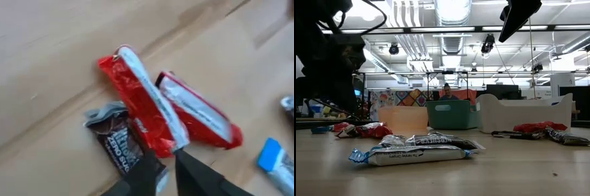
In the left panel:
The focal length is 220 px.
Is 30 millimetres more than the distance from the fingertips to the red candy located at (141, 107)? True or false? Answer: False
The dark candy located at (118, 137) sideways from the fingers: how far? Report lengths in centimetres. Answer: left by 2.9
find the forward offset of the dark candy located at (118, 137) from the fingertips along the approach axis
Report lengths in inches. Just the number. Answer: 1.4
